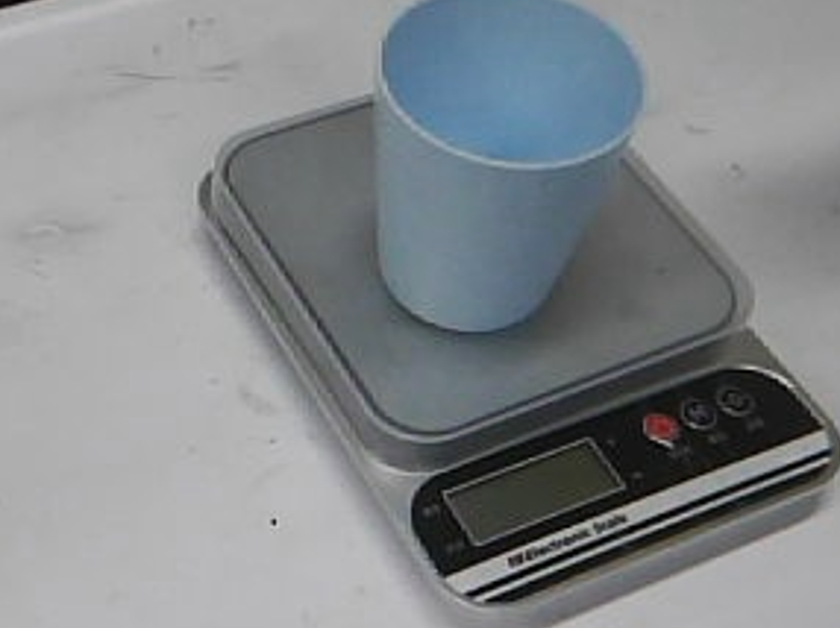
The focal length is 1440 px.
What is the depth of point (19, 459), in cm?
46.3
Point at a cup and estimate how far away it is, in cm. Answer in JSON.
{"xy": [509, 92], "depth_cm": 44.3}
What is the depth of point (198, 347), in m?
0.49
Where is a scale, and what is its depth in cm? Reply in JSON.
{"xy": [559, 459], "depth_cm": 44.7}
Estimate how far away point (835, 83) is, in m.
0.59
